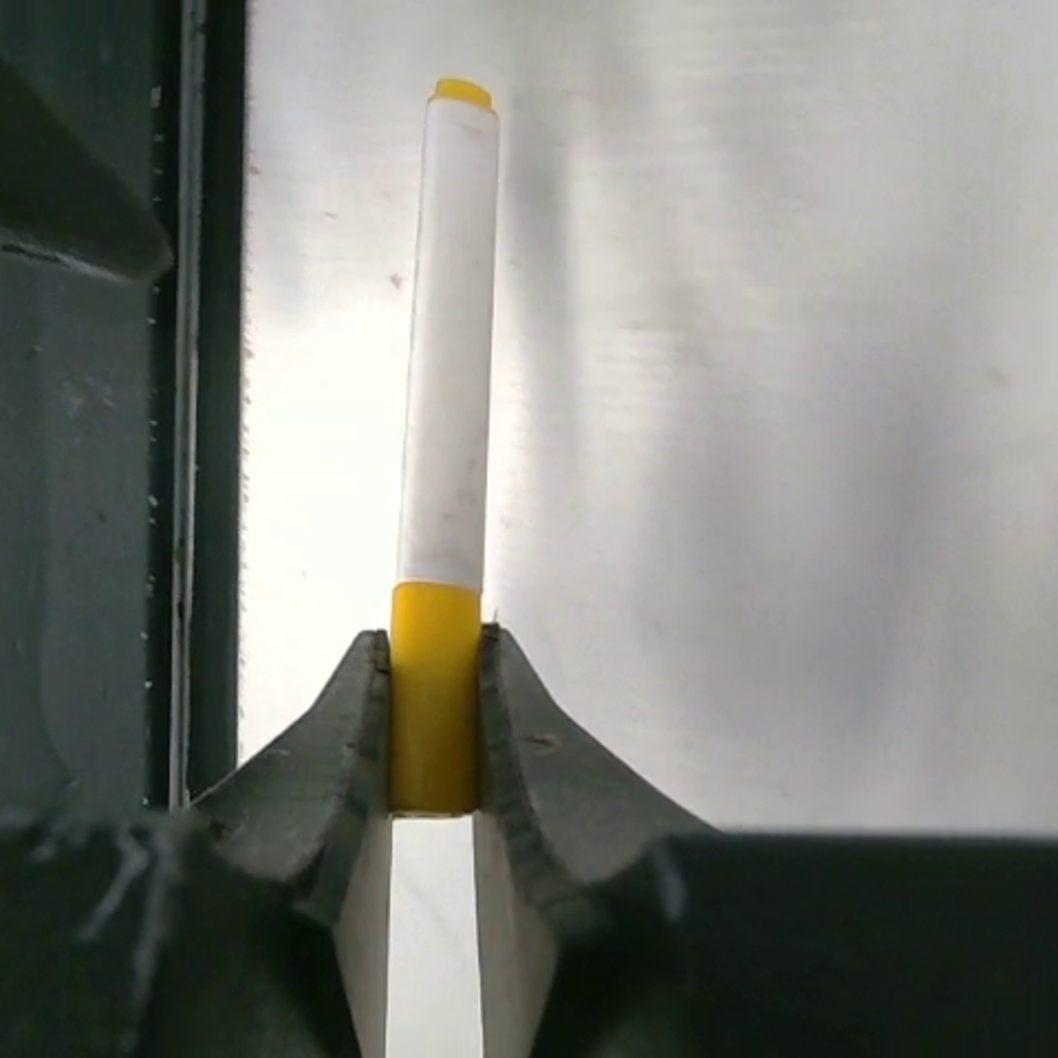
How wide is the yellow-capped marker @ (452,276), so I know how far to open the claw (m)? I'd say 0.012 m.
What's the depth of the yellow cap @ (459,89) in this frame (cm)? 15.9 cm, roughly.
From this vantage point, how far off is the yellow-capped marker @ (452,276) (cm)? 14.6 cm.
